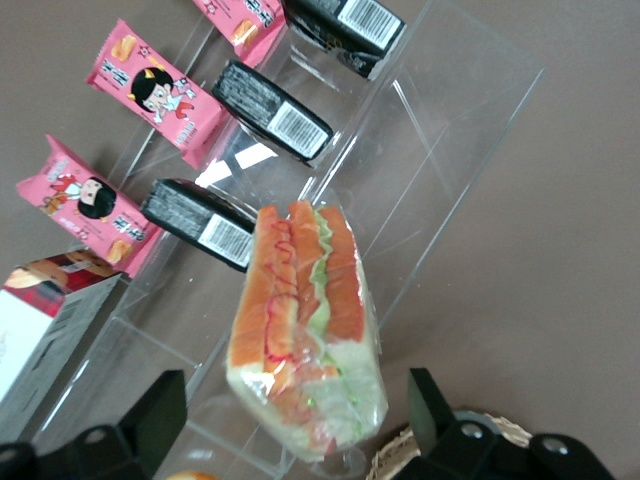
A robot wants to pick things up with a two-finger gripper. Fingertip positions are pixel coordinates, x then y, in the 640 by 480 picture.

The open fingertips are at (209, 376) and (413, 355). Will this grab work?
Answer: Yes

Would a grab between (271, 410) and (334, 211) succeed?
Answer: No

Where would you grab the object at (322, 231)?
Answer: [[213, 344], [394, 316]]

